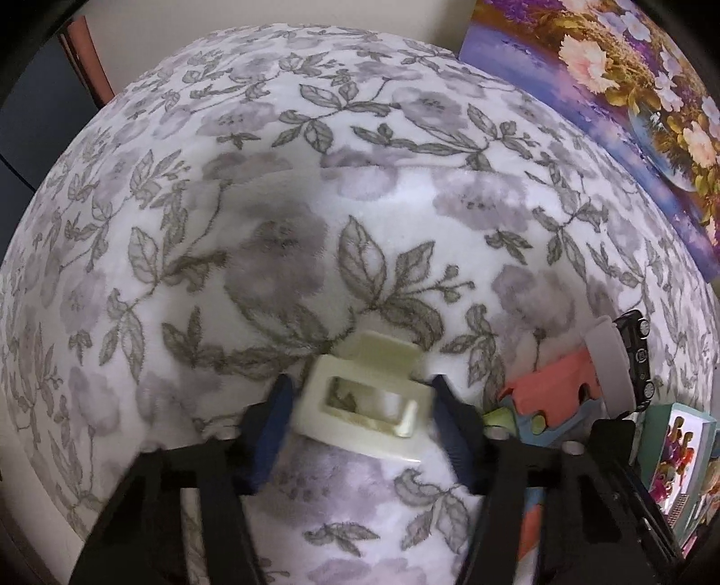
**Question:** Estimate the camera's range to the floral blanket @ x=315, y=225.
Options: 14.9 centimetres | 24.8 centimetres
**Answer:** 14.9 centimetres

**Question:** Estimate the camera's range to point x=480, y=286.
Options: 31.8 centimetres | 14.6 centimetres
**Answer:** 14.6 centimetres

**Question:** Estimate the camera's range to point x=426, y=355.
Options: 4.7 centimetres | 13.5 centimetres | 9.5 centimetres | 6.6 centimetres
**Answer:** 13.5 centimetres

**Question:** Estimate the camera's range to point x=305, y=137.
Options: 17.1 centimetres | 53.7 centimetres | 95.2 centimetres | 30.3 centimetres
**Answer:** 17.1 centimetres

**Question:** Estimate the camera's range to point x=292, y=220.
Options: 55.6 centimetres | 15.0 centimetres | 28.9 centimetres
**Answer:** 15.0 centimetres

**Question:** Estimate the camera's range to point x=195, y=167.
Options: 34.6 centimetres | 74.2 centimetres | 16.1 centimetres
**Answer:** 16.1 centimetres

